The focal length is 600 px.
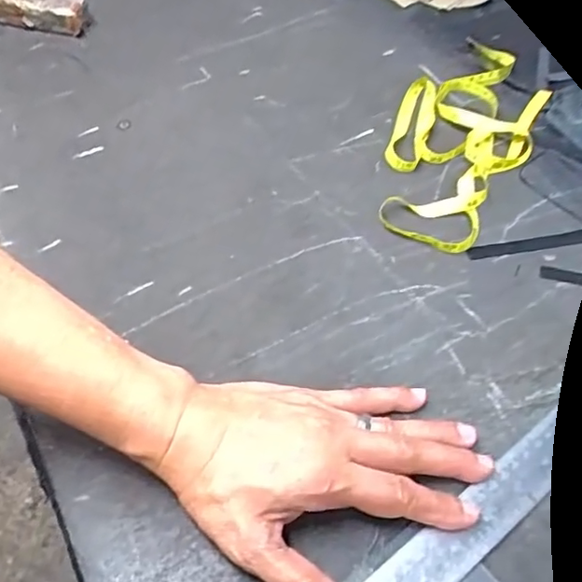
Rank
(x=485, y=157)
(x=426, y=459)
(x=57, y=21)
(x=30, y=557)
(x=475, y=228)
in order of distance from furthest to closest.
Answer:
(x=30, y=557)
(x=57, y=21)
(x=485, y=157)
(x=475, y=228)
(x=426, y=459)

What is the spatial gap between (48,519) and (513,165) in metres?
1.09

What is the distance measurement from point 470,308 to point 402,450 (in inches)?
5.57

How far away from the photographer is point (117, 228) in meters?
0.48

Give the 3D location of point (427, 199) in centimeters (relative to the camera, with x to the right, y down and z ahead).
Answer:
(11.3, -7.6, 49.4)

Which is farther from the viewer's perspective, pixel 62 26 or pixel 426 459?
pixel 62 26

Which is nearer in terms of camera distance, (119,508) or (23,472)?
(119,508)

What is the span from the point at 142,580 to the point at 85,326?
136mm

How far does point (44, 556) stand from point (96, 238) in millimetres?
934

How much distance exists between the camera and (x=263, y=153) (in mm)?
544

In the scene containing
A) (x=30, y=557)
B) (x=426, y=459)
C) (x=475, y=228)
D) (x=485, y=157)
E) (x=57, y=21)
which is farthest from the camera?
(x=30, y=557)

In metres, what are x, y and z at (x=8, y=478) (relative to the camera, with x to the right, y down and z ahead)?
(-0.589, 0.390, 1.244)

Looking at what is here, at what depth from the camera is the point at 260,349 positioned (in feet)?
1.32

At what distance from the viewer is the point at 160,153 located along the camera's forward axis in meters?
0.54

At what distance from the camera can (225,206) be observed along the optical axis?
0.50 m

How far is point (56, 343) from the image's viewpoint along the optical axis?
0.966ft

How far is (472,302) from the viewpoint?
0.43 meters

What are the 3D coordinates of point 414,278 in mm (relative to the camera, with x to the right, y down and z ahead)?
(91, -9, 441)

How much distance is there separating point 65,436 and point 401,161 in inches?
13.52

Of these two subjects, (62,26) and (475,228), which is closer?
(475,228)

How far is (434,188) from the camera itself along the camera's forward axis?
49.9cm

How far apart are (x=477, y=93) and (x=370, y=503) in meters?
0.44

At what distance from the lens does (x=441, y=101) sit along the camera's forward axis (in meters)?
0.57
